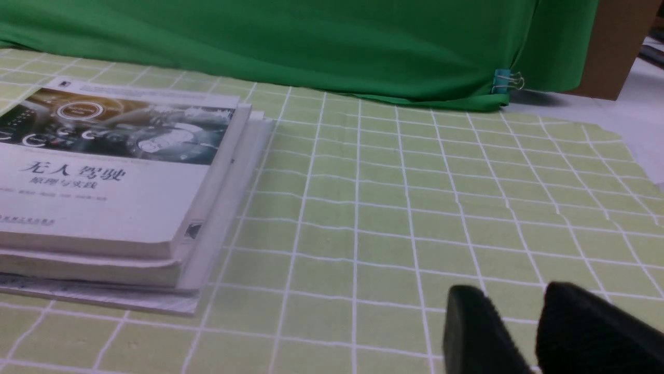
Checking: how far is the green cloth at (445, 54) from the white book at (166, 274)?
457 millimetres
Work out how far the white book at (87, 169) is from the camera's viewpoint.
376 millimetres
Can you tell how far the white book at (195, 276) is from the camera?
314 millimetres
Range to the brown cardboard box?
645 millimetres
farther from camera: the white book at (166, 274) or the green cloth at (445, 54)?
The green cloth
